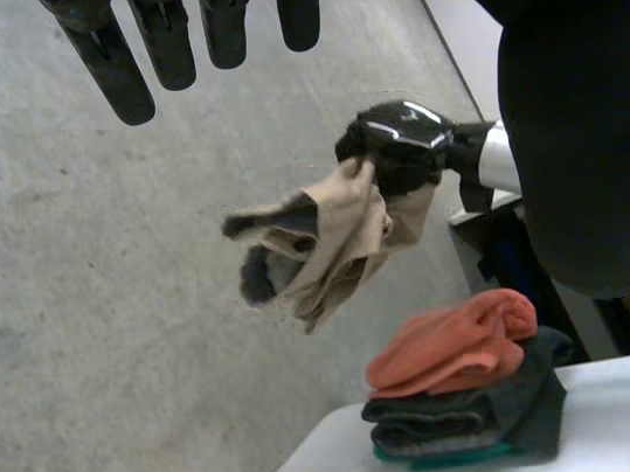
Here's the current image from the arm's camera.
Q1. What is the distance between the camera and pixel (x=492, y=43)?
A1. 2208 mm

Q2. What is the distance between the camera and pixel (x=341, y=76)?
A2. 1491 mm

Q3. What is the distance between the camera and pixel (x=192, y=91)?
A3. 964 mm

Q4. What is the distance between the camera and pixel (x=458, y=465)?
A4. 557 mm

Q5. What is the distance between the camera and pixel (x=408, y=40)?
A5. 2109 mm

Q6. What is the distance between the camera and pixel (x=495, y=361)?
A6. 499 mm

